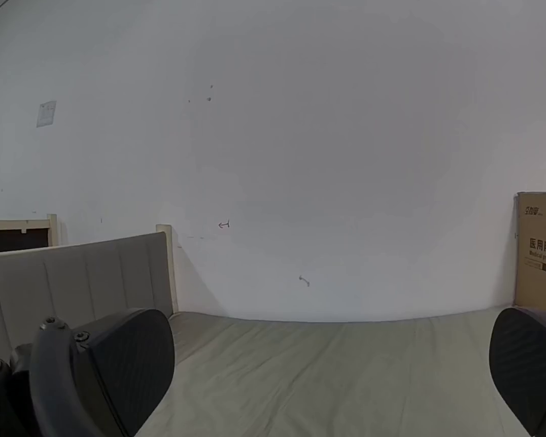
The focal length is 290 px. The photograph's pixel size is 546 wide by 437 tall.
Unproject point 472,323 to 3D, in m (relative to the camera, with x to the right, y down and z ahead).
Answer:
(0.719, 0.436, 0.873)

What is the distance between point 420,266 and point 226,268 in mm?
803

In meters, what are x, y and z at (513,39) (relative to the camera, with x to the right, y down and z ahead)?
(1.111, -0.820, 0.830)

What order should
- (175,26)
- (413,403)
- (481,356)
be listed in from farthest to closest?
1. (175,26)
2. (481,356)
3. (413,403)

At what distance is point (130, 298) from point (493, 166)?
4.921 feet

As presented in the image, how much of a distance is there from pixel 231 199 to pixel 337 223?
444mm

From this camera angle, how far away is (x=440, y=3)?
91.1 cm

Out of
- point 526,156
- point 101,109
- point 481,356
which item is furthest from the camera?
point 101,109

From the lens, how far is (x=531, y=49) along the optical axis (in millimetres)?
807

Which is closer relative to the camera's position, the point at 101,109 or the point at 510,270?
the point at 510,270

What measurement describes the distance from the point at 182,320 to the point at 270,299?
386 mm

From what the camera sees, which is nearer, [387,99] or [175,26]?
[387,99]

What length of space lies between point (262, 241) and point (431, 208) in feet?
2.27

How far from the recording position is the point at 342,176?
3.572 ft

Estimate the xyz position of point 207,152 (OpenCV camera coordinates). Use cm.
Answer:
(-29.1, -27.6, 121.8)

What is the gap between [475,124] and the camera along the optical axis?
0.94 m

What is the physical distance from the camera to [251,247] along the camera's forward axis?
1.20m

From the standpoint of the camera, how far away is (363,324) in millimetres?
1055

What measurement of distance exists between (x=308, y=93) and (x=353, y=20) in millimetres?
411

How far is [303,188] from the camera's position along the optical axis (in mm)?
1129

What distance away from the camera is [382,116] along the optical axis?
1.03 metres

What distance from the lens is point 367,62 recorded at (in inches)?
40.46

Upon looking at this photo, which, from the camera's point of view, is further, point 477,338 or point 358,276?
point 358,276
